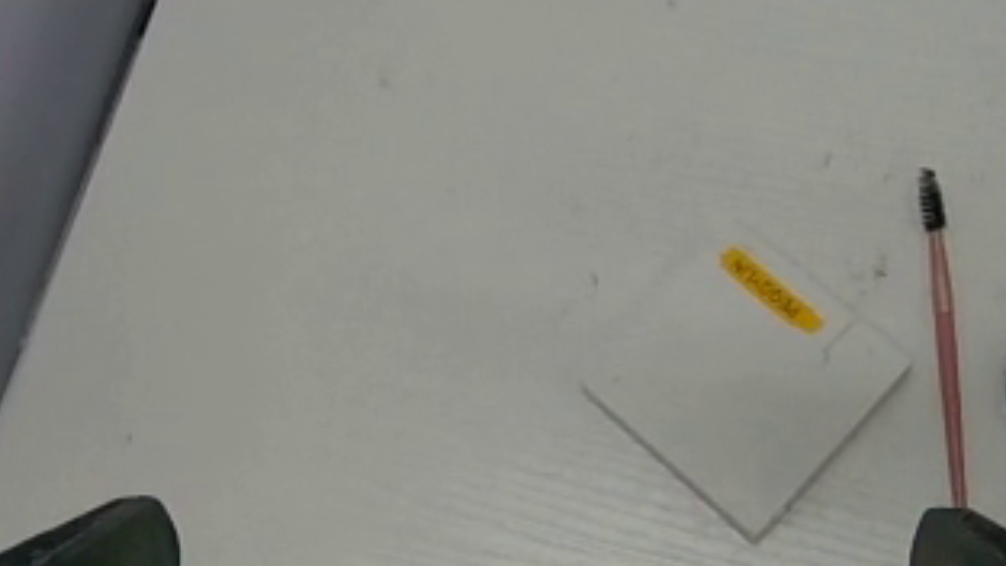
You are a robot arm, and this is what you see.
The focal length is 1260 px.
The white card at 740,368 lands on which side, left or right, if the image is flipped side-to-side? Format: JSON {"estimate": "left"}
Which way should the camera pan to push the white card at 740,368 further from the centre of the view, right or left? Format: JSON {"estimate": "left"}
